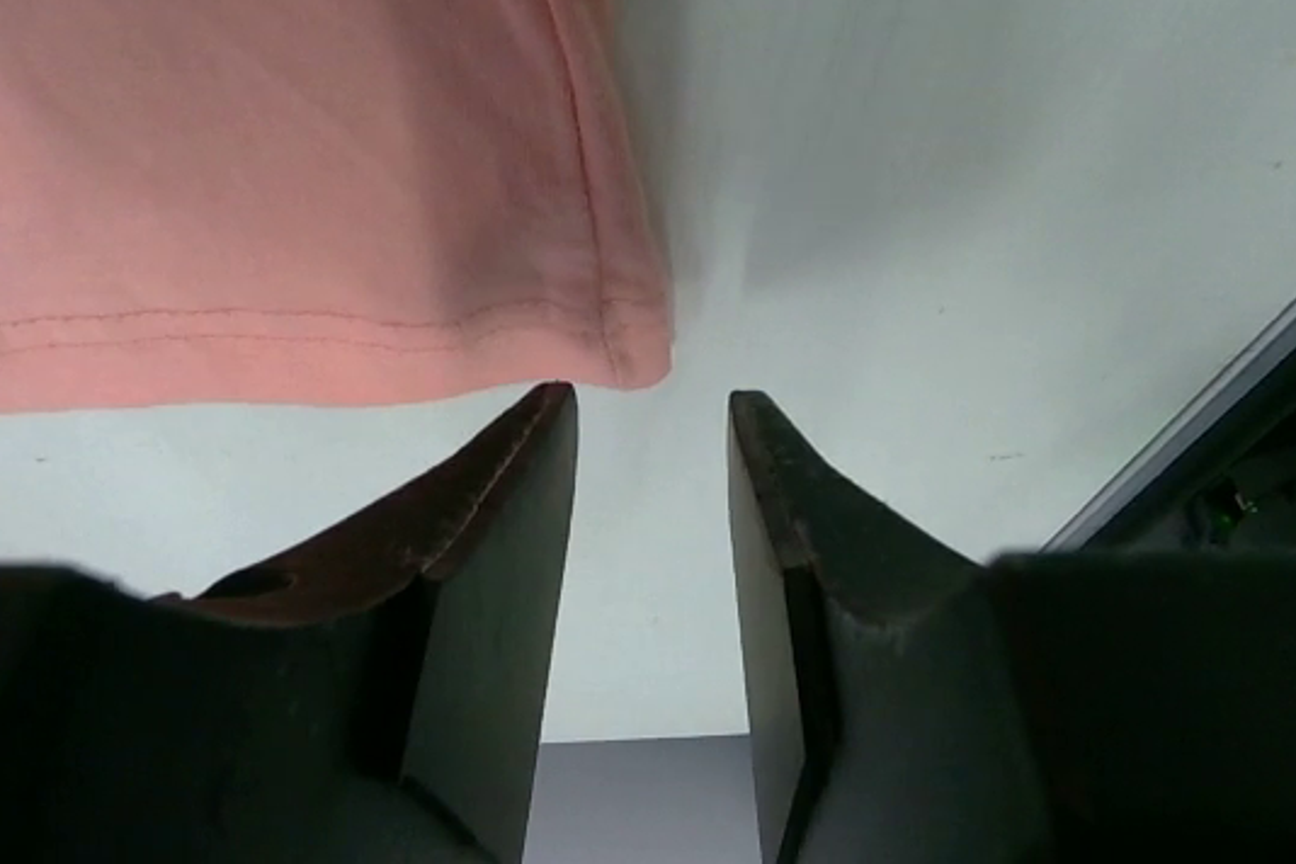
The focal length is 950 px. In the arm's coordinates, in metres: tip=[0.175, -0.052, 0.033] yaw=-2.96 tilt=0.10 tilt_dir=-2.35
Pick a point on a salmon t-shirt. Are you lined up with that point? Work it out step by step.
Salmon t-shirt: at (273, 137)
Where the gripper would land: (646, 318)
Error right in the image ≈ -0.050 m
Error up in the image ≈ 0.041 m
Image right, in the arm's axes = (cos(yaw), sin(yaw)) = (cos(-2.96), sin(-2.96)) = (-0.984, -0.181)
Image up, in the arm's axes = (-sin(yaw), cos(yaw)) = (0.181, -0.984)
Move = error right × image right + error up × image up = -0.050 × (-0.984, -0.181) + 0.041 × (0.181, -0.984) = (0.057, -0.031) m
New position = tip + move = (0.175, -0.052) + (0.057, -0.031) = (0.232, -0.083) m
Distance to move = √(0.057² + (-0.031)²) = 0.065 m
Lined up (within 0.02 m)? 0.065 ≥ 0.02, so no
